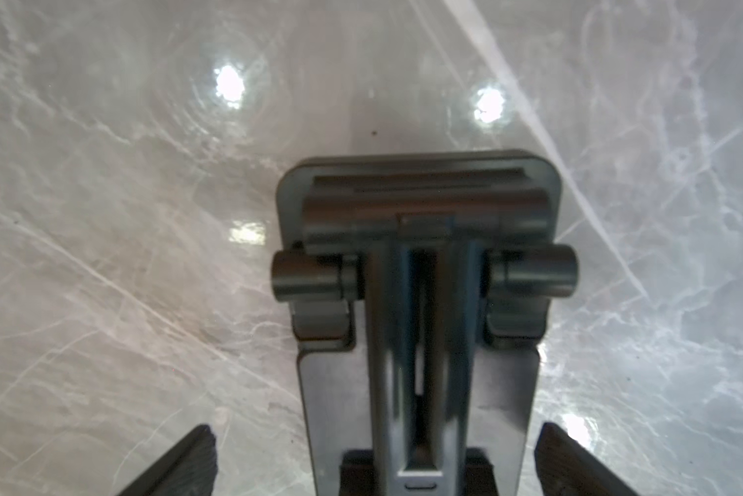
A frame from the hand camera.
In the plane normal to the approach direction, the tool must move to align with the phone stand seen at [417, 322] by 0.9 cm to the right and 3.9 cm up.
